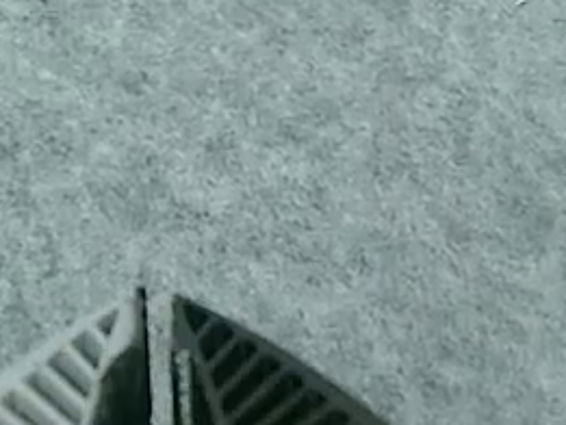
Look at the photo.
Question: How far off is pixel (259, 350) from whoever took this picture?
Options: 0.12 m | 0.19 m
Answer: 0.12 m

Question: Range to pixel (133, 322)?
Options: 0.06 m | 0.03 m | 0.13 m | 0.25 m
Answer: 0.13 m

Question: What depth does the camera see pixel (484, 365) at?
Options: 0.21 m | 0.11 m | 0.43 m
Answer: 0.21 m

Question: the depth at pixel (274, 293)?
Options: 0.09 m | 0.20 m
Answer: 0.20 m

